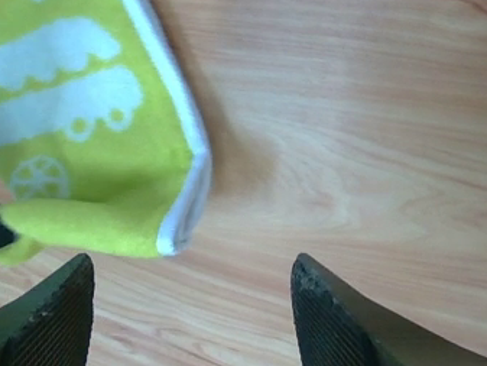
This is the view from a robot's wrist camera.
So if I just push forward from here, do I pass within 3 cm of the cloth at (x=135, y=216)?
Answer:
No
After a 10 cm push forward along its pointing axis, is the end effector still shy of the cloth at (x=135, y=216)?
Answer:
No
